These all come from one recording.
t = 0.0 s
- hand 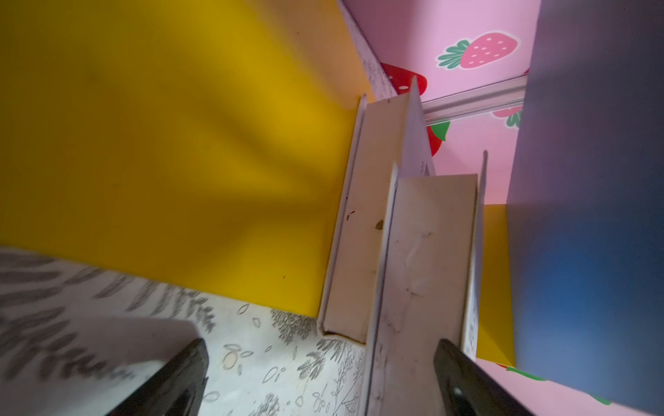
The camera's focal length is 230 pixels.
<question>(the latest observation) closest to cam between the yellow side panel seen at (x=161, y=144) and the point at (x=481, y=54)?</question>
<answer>yellow side panel seen at (x=161, y=144)</answer>
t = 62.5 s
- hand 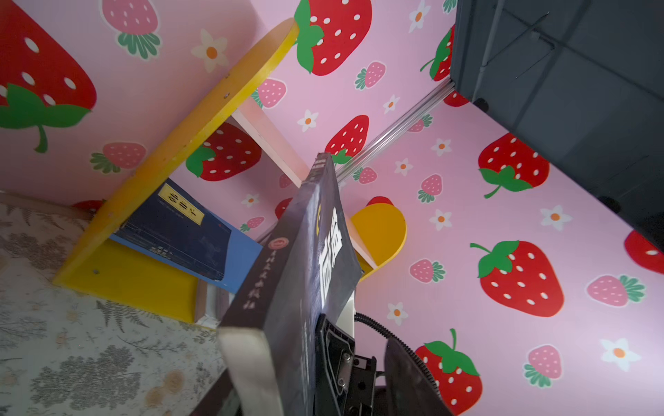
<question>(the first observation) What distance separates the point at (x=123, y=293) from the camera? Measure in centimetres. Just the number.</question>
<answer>7.6</answer>
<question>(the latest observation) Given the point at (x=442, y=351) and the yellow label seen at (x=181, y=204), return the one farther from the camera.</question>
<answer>point at (x=442, y=351)</answer>
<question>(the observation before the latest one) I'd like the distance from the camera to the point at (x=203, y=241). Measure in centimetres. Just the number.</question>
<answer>8.6</answer>
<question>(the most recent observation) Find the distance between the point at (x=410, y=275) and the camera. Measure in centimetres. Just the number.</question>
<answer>72.1</answer>
